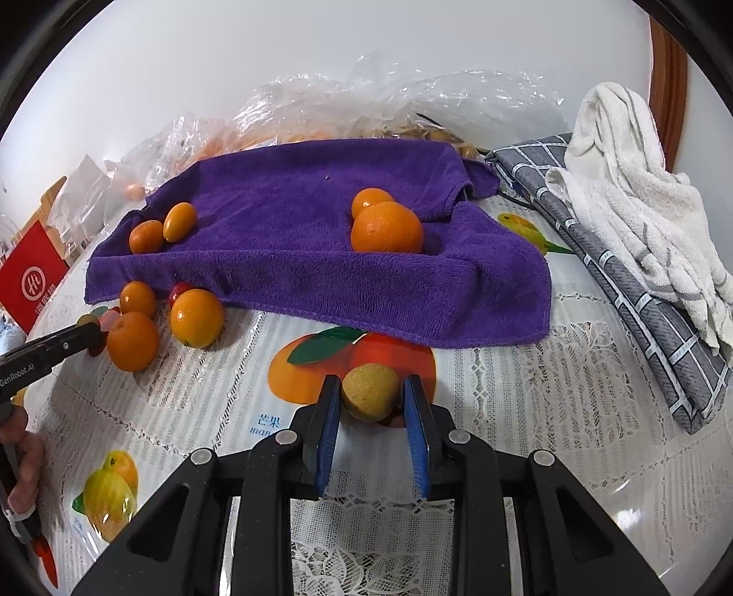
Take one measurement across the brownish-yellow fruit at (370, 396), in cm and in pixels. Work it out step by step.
Physical span ≈ 2.4 cm
Edge pixels: (370, 362), (370, 421)
Span in the image = 421 - 362 = 59 px
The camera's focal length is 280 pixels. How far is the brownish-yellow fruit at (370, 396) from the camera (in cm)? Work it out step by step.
Distance from the camera = focal length × physical span / span in the image = 280 × 2.4 / 59 = 11.4 cm
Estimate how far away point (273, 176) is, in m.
0.28
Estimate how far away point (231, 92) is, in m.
0.32
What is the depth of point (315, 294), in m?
0.14
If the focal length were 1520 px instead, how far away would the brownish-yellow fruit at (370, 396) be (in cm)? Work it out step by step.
Distance from the camera = focal length × physical span / span in the image = 1520 × 2.4 / 59 = 61.8 cm
